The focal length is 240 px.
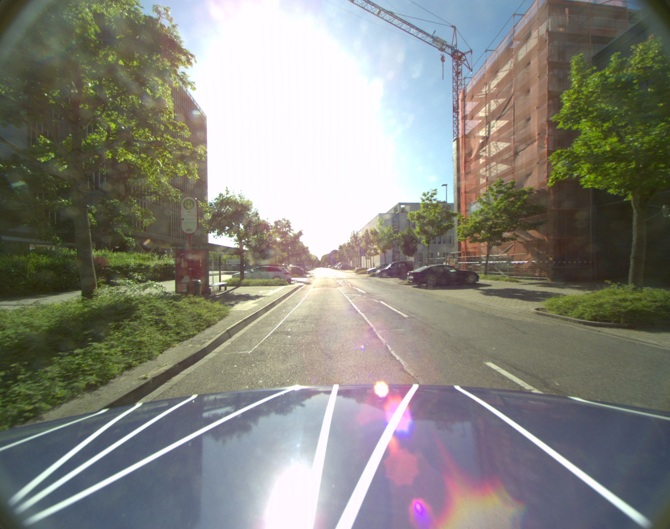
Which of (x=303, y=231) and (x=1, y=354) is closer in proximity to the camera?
(x=1, y=354)

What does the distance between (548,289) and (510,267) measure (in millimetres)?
8685

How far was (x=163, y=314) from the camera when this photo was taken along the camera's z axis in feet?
16.9

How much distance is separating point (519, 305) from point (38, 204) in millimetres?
25274

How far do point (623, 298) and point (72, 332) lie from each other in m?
11.9

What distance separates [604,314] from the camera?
18.6 feet

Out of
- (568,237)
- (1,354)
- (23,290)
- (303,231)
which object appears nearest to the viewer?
(1,354)

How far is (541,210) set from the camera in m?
15.5

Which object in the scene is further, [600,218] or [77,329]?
[600,218]

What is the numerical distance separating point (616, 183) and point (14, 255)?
23.7 meters

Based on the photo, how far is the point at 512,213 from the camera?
731 inches

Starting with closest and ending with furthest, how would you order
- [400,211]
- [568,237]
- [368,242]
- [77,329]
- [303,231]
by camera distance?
[77,329] < [568,237] < [303,231] < [368,242] < [400,211]

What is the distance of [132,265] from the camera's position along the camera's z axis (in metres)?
16.1

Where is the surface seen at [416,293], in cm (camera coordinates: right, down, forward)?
(448, 149, 1317)

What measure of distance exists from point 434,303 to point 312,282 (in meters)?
13.7

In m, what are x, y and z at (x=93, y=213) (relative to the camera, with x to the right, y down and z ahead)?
(-16.78, -3.69, 16.26)

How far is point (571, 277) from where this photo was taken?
56.1 ft

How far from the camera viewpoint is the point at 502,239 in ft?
59.8

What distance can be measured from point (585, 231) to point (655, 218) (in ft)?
40.0

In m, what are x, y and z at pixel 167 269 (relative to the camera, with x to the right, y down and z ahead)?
(-14.11, 0.23, 19.67)

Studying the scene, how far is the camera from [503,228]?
17949 millimetres

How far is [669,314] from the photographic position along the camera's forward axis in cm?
557

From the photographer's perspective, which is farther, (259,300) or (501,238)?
(501,238)
